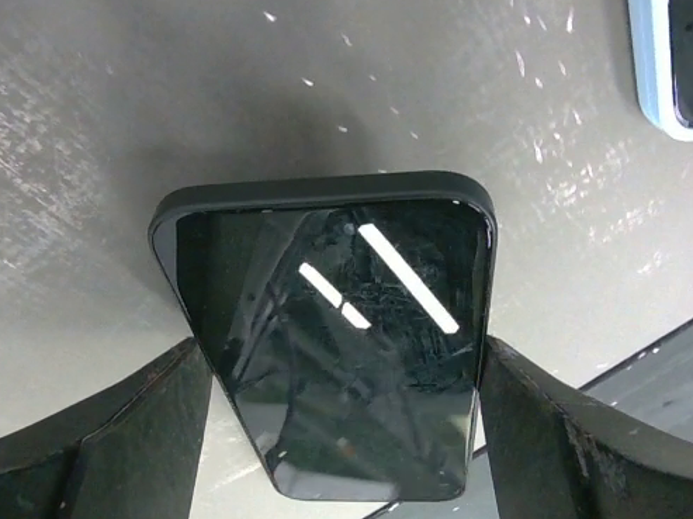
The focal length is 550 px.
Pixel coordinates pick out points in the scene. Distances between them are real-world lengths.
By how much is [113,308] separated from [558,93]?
128 millimetres

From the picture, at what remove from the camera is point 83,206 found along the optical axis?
0.127 m

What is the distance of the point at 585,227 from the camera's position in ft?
0.557

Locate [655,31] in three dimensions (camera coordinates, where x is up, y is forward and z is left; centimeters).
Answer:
(5.1, 12.5, -6.9)

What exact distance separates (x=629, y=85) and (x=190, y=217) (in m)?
0.116

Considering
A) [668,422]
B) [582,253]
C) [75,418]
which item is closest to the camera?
[75,418]

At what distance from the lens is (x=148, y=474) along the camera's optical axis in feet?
0.320

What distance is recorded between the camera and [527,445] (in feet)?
0.342

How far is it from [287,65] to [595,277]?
0.126 meters

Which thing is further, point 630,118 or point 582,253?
point 582,253

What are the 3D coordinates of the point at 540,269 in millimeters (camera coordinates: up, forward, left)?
(-3, 176, -62)

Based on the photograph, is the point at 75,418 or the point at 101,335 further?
the point at 101,335

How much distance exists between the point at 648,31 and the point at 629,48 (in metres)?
0.011

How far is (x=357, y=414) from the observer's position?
6.10 inches

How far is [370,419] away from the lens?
0.515 feet

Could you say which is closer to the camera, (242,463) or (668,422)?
(242,463)

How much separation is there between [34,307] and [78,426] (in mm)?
68

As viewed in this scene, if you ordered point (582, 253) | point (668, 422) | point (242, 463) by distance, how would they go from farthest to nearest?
point (668, 422) → point (242, 463) → point (582, 253)

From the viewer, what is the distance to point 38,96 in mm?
111

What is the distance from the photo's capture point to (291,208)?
0.105 meters

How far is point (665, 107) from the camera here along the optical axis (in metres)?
0.138

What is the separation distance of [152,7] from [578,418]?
0.353 ft

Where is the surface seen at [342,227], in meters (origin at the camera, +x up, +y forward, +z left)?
(0.006, 0.108, 0.001)
